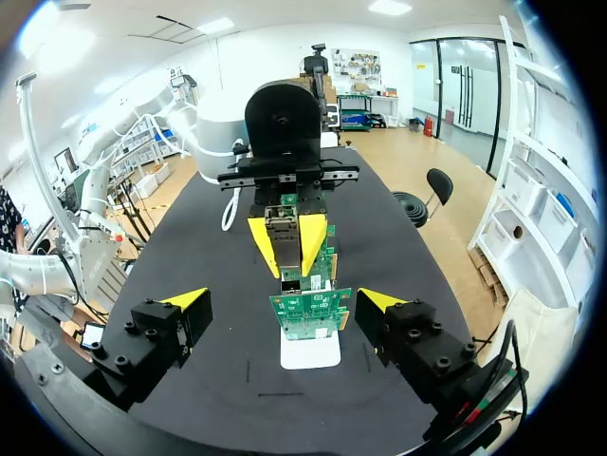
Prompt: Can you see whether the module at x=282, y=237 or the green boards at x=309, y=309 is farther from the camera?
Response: the green boards

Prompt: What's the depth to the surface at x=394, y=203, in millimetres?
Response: 459 millimetres

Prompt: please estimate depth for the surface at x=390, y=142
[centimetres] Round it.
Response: 280 centimetres

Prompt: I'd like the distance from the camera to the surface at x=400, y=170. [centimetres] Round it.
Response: 207 centimetres

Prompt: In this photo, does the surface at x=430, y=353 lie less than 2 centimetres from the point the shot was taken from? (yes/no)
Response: no

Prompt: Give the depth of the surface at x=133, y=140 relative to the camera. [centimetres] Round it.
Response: 370 centimetres

